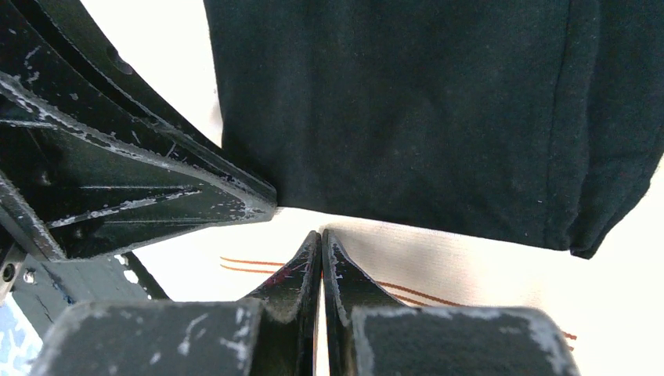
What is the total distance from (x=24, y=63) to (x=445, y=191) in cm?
12.6

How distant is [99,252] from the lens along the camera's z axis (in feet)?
0.42

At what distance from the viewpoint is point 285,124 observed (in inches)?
5.81

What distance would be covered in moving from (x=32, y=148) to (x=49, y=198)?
19 mm

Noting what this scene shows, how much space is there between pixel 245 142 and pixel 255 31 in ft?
0.16

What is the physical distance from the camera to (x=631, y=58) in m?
0.10

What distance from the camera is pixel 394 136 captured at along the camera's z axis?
0.13m

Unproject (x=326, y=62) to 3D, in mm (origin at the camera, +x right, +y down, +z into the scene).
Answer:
(-3, -52, 136)

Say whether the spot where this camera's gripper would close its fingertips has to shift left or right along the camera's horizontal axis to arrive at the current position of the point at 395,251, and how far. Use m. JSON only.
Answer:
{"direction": "right", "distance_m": 0.030}

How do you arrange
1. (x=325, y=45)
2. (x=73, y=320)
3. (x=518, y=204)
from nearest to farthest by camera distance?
1. (x=73, y=320)
2. (x=518, y=204)
3. (x=325, y=45)

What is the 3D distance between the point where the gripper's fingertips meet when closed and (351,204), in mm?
20

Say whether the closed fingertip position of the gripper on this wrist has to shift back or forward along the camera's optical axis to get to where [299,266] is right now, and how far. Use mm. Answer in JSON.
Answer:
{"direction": "back", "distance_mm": 49}

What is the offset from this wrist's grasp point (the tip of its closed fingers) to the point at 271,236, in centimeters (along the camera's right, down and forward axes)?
(-2.6, 0.3, 2.0)

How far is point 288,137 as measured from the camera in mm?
148

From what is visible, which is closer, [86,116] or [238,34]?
[86,116]

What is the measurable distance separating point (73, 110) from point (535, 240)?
0.474 feet

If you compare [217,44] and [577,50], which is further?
[217,44]

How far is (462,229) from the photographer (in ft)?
0.41

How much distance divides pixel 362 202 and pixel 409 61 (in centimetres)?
5.7

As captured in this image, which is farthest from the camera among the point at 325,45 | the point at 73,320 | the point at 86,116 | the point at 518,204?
the point at 325,45

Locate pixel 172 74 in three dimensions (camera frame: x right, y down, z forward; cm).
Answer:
(-8.9, -6.5, 18.7)

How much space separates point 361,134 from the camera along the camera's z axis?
135 mm

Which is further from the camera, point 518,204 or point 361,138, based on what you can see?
point 361,138

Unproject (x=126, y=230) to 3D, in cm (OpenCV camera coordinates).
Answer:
(-8.2, 1.6, 13.4)

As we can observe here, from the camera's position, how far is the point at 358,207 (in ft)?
0.47

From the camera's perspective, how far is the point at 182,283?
7.88 inches

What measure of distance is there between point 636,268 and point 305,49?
14.3 cm
